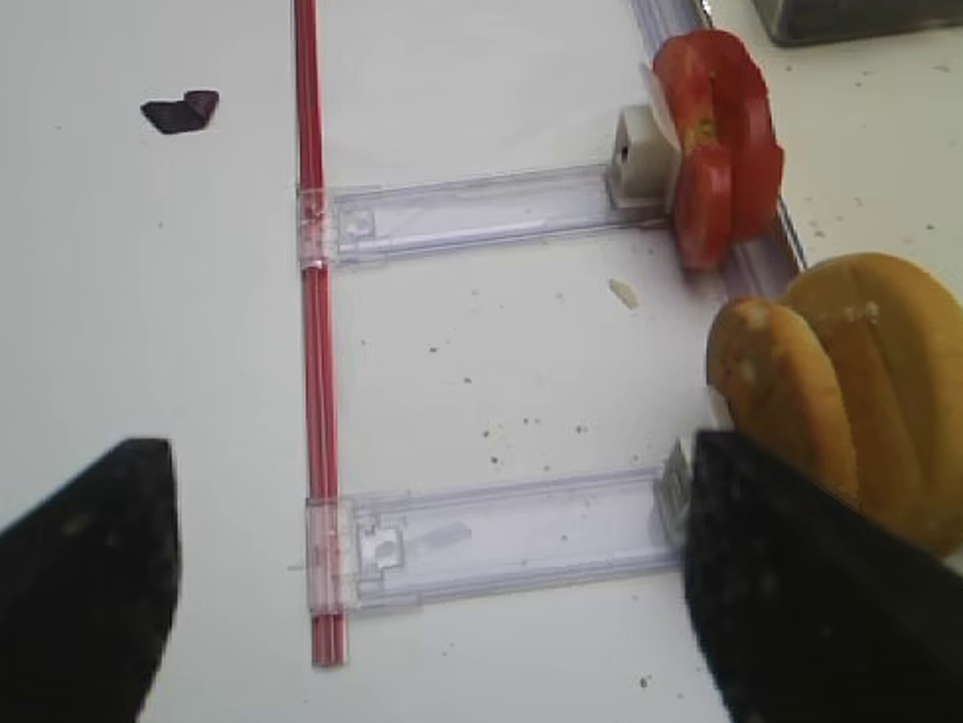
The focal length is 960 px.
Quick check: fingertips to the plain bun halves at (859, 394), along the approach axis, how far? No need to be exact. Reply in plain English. 14 cm in the pointing direction.
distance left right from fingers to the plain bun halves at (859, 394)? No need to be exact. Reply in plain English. Roughly 12 cm right.
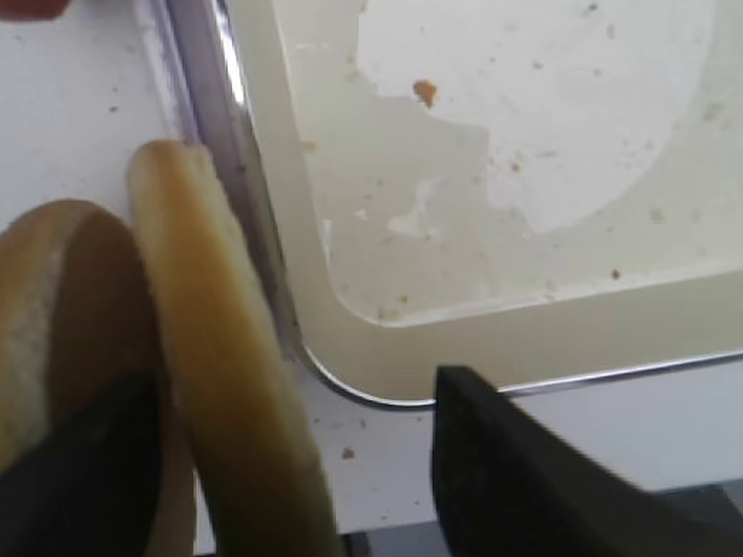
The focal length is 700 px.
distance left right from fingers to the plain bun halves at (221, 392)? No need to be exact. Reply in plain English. Roughly 1 cm left.
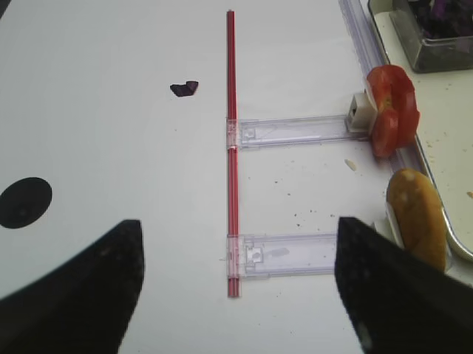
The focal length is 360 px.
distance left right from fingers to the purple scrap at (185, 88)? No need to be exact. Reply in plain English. Roughly 6 cm left.
